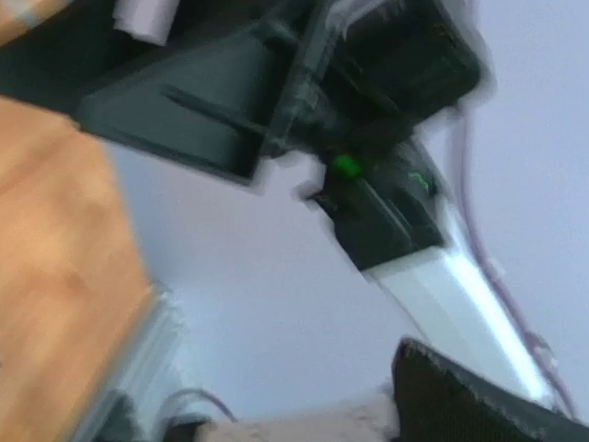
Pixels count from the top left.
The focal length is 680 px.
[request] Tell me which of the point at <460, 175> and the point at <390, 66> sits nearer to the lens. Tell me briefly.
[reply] The point at <390, 66>, I think.
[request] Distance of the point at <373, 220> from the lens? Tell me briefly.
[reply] Estimated at 0.395 m.
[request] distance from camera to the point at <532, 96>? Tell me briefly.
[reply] Roughly 0.762 m from the viewpoint.
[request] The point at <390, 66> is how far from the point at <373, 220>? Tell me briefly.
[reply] My estimate is 0.085 m.
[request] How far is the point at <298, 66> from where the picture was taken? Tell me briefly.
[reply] That's 0.282 m.
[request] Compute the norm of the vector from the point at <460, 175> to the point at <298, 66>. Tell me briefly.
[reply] Approximately 0.554 m.
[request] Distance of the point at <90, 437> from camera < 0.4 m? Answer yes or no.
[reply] No.
